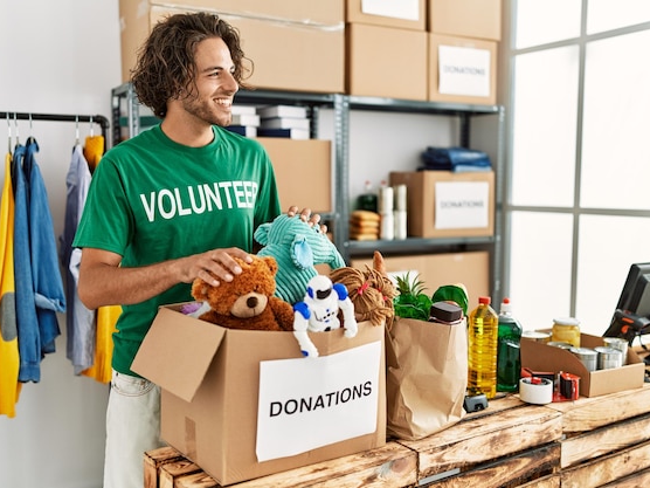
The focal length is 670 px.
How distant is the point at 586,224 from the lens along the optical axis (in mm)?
3215

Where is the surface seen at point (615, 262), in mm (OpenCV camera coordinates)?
(1329, 86, 3087)

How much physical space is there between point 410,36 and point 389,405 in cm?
222

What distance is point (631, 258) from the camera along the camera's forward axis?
302cm

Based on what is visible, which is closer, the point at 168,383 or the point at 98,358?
the point at 168,383

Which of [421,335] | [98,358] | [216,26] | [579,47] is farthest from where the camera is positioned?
[579,47]

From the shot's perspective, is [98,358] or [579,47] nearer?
[98,358]

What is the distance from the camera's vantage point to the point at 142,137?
155cm

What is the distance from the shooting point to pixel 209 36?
1.58 metres

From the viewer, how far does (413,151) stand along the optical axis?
365 centimetres

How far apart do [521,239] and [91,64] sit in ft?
7.50

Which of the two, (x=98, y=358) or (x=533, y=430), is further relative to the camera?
(x=98, y=358)

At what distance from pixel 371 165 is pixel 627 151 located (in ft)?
3.98

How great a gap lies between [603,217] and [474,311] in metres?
1.80

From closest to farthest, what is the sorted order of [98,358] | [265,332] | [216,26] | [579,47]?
[265,332]
[216,26]
[98,358]
[579,47]

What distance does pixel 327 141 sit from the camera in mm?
2944

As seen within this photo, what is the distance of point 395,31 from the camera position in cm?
306

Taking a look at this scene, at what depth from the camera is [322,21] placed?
2846mm

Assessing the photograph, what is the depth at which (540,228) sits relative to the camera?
346 cm

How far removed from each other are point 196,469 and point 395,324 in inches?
17.7

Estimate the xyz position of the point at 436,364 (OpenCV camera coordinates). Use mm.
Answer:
(213, 230, 1283)

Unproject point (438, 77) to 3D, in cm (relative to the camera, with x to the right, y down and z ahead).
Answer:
(55, -80, 323)

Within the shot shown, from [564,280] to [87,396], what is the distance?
230 centimetres
